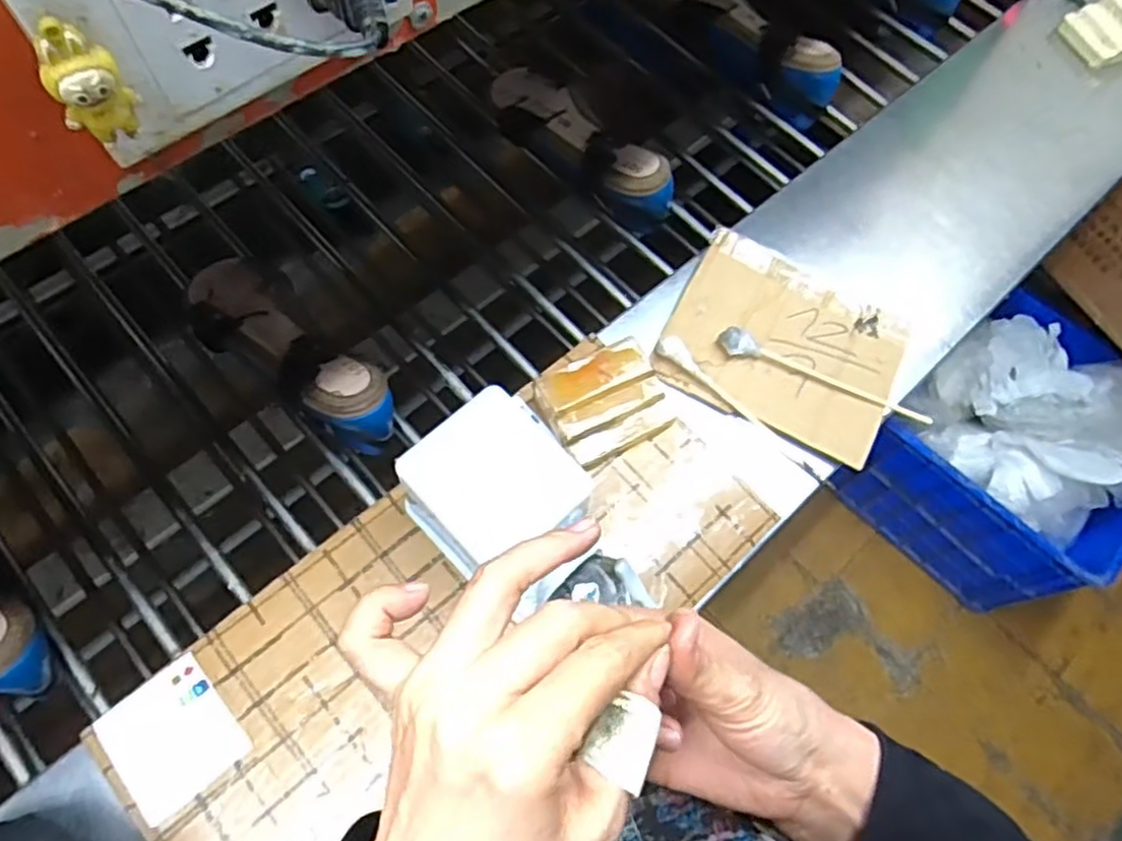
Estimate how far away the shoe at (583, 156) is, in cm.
77.4
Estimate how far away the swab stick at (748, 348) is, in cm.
63.9
